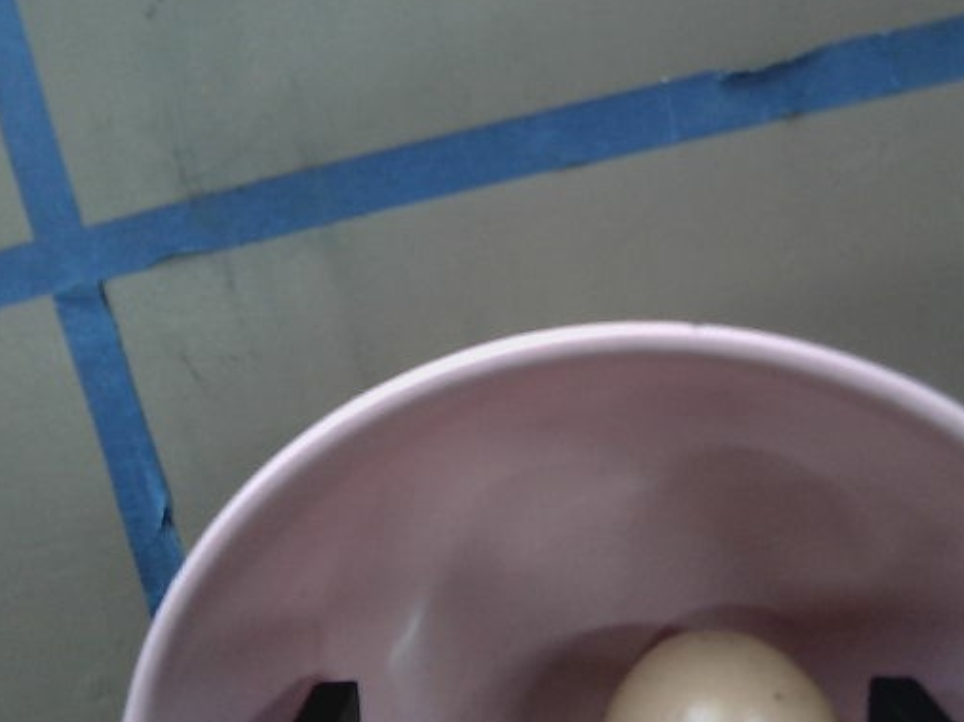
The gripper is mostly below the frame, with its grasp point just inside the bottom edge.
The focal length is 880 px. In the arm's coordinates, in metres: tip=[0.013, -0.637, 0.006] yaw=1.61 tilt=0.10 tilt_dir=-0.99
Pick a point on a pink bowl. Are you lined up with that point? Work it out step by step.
Pink bowl: at (480, 538)
Going straight down, the gripper lands at: (609, 704)
Gap right in the image ≈ -0.023 m
Gap up in the image ≈ 0.033 m
Image right, in the arm's axes = (cos(yaw), sin(yaw)) = (cos(1.61), sin(1.61)) = (-0.039, 0.999)
Image up, in the arm's axes = (-sin(yaw), cos(yaw)) = (-0.999, -0.039)
Move = gap right * image right + gap up * image up = -0.023 * (-0.039, 0.999) + 0.033 * (-0.999, -0.039) = (-0.032, -0.024) m
New position = tip + move = (0.013, -0.637) + (-0.032, -0.024) = (-0.019, -0.661) m
Length of the move = sqrt((-0.032)^2 + (-0.024)^2) = 0.040 m
Lined up (within 0.02 m)? 0.040 >= 0.02, so no
